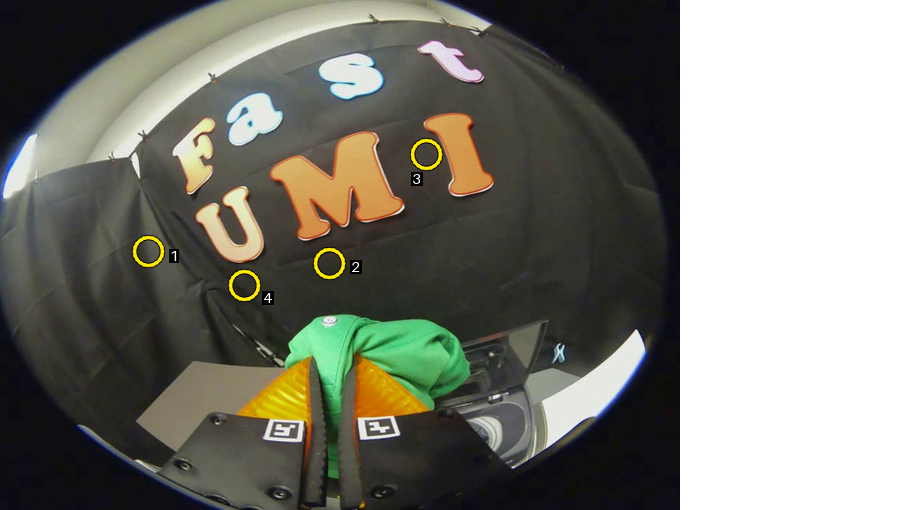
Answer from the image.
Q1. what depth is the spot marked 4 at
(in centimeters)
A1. 94.9 centimeters

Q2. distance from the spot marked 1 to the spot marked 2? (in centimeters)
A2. 81.8 centimeters

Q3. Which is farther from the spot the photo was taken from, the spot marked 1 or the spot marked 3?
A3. the spot marked 1

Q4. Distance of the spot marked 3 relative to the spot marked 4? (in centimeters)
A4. 94.0 centimeters

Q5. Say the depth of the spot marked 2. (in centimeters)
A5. 83.3 centimeters

